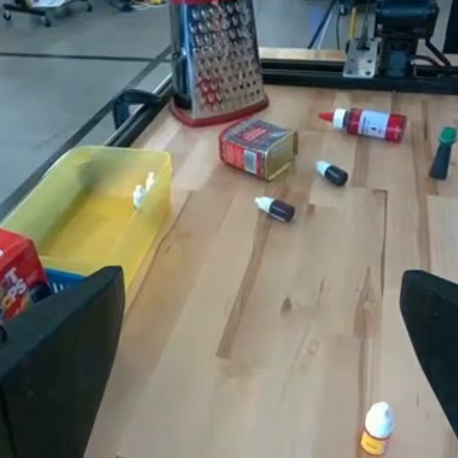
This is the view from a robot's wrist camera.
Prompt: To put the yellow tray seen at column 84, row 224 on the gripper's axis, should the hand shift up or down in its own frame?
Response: Down.

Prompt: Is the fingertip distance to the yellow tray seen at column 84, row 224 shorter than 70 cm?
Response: Yes.

